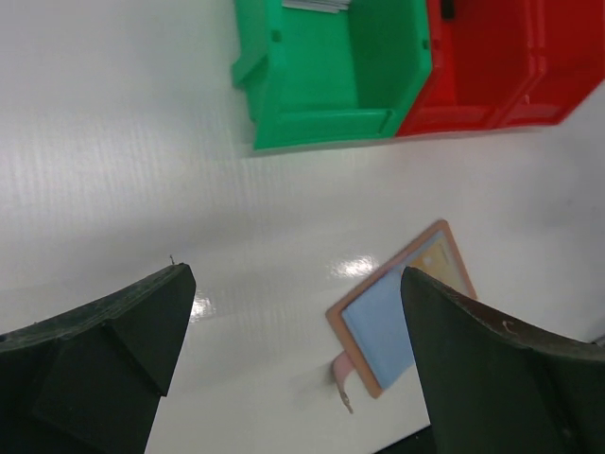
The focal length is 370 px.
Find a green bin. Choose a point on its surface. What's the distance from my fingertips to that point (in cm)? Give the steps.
Where the fingertips would meet: at (295, 270), depth ~ 15.0 cm
Green bin: at (324, 76), depth ~ 30.1 cm
Ahead = object depth - fingertip depth = 30.1 - 15.0 = 15.1 cm
Right of the fingertips ~ 1.9 cm
Down from the fingertips ~ -14.2 cm
Distance = sqrt(ahead**2 + right**2 + down**2) = sqrt(15.1**2 + 1.9**2 + (-14.2)**2) = 20.8 cm
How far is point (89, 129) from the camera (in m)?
0.23
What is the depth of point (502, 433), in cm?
7.3
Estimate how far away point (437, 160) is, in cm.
36.6
